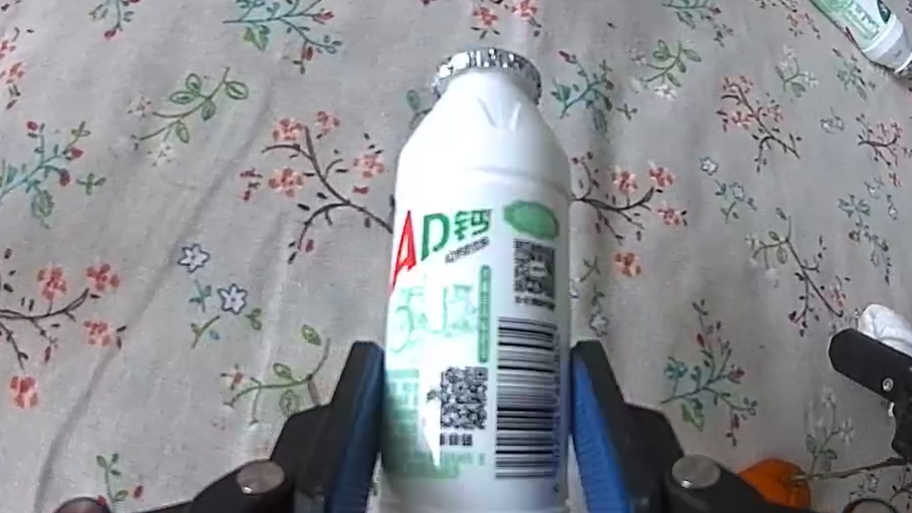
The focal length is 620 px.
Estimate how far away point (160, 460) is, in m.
0.149
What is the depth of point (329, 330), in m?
0.181
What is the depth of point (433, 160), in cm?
11.7
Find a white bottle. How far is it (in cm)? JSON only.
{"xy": [476, 316], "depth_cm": 10.2}
